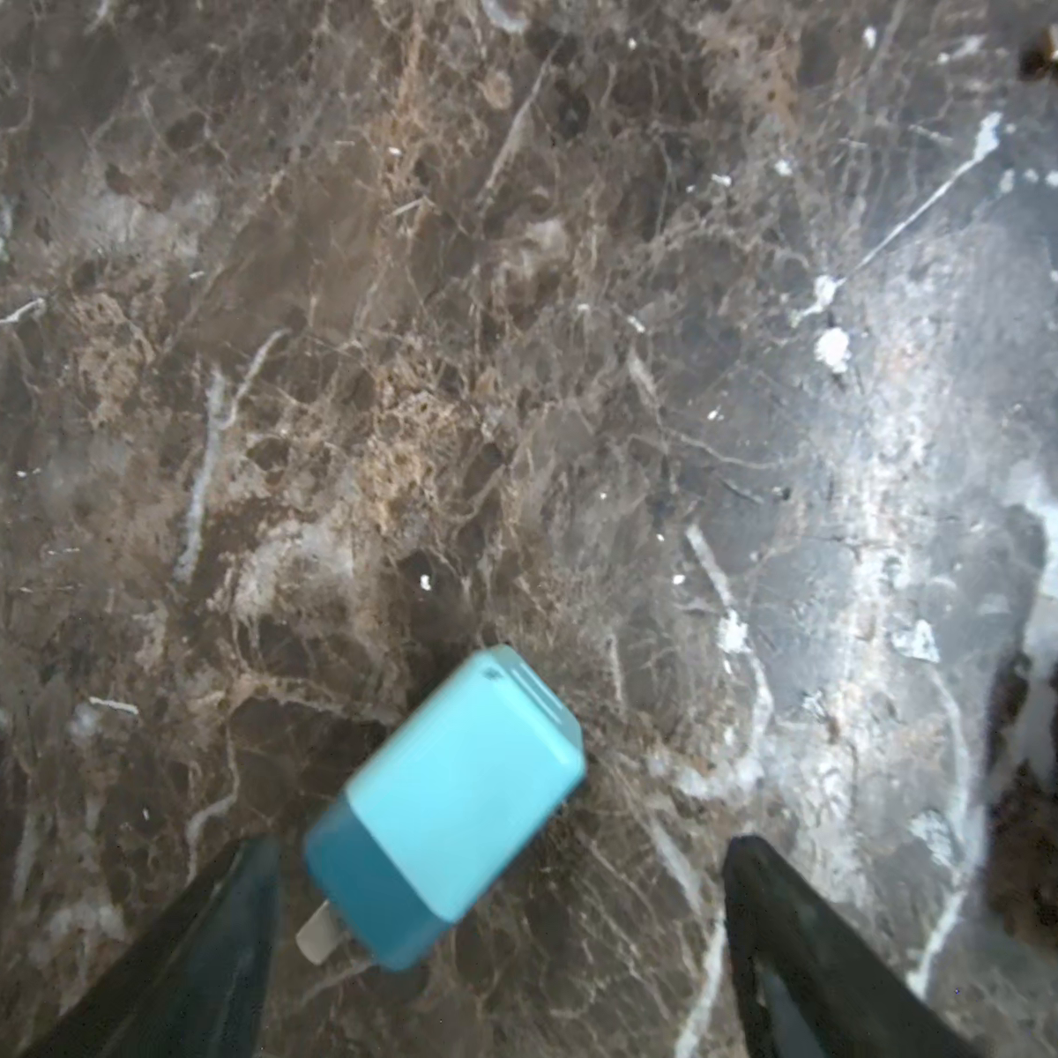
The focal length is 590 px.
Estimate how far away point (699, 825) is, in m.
0.13
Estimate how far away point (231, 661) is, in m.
0.14
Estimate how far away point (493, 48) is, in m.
0.14
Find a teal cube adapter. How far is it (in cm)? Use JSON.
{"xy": [443, 806], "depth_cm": 9.6}
